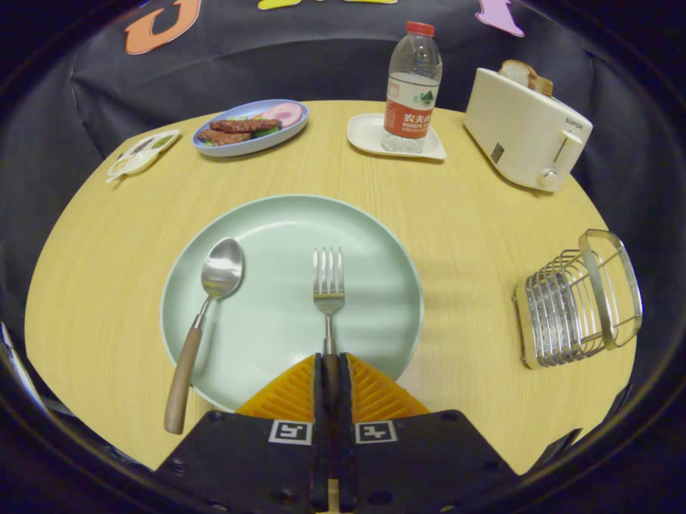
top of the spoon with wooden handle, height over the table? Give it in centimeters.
About 5.6 centimetres
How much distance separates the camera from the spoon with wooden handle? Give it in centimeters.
About 19.8 centimetres
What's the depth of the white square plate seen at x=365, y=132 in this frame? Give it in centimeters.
About 35.0 centimetres
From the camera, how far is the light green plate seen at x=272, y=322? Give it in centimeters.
About 18.0 centimetres
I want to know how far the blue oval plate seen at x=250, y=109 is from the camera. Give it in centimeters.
About 39.8 centimetres
